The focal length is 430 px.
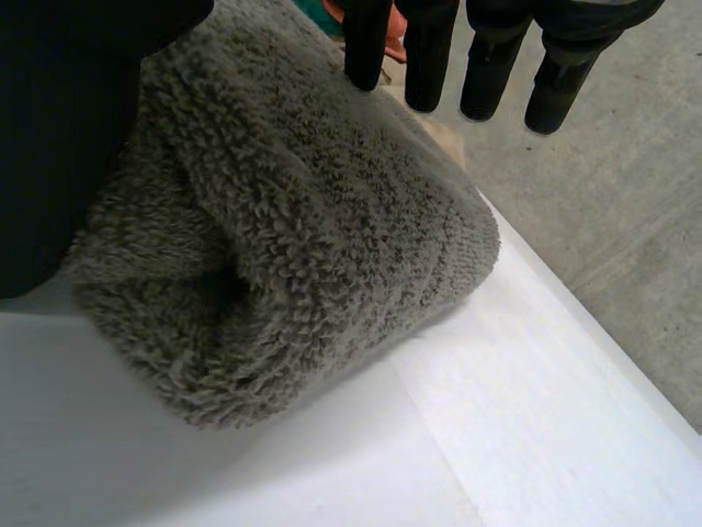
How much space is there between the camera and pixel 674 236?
548 mm

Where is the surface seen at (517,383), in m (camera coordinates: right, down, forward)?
(0.086, 0.062, 0.217)

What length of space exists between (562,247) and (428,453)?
580mm

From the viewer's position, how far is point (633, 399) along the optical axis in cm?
37.3

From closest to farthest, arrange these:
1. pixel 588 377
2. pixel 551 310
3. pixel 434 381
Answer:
pixel 434 381, pixel 588 377, pixel 551 310

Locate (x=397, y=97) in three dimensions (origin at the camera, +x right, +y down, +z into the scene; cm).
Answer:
(6.0, -19.3, 51.2)

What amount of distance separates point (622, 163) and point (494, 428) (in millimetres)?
572

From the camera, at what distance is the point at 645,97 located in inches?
23.22

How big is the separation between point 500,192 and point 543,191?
0.068 metres

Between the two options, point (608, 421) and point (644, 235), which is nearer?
point (608, 421)

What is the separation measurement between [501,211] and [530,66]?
9.55 inches

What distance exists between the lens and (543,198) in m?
0.660

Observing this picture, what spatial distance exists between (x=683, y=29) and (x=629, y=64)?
0.067m

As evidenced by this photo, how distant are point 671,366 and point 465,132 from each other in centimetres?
46.9

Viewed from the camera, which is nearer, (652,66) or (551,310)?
(551,310)

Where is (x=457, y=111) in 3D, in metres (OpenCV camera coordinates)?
(0.200, -0.268, 0.778)

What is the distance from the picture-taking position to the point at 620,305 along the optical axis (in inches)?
22.69

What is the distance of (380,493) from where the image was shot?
116mm

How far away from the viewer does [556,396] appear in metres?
0.241

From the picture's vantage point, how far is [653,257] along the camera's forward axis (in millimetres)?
560

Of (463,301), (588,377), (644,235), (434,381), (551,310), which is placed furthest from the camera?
(644,235)

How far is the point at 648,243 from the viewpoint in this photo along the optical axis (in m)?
0.565

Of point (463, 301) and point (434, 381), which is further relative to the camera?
point (463, 301)
